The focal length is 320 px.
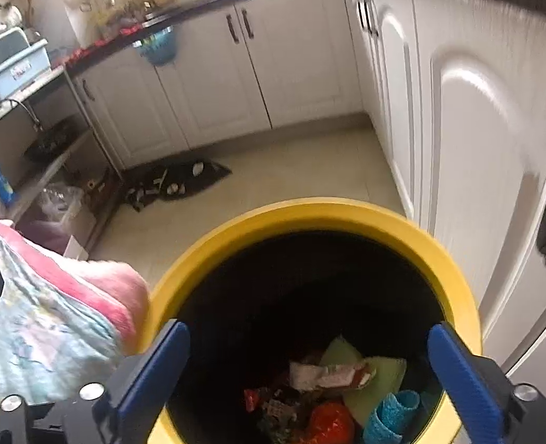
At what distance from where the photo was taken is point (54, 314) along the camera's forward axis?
0.231m

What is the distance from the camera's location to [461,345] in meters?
0.084

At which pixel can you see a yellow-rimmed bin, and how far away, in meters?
(311, 220), 0.301 meters

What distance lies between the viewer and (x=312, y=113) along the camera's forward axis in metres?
1.342

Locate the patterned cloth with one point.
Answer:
(22,329)

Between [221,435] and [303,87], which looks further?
[303,87]

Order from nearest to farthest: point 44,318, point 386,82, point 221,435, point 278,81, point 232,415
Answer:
point 44,318, point 221,435, point 232,415, point 386,82, point 278,81

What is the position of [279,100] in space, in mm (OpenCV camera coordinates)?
(20, -517, 1314)

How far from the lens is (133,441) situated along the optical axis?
2.51 inches

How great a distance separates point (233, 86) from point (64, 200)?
0.853 meters

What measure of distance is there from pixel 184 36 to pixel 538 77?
1.292m

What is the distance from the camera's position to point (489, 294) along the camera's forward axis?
0.290 m

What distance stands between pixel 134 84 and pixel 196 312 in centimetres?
131.5

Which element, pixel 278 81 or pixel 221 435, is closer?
pixel 221 435

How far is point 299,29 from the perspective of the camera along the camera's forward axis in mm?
1084

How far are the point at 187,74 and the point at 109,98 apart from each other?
1.374 ft

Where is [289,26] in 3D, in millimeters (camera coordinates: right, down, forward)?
(44, -753, 1081)

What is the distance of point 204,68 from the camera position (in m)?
1.219

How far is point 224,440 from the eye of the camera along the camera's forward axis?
9.91 inches
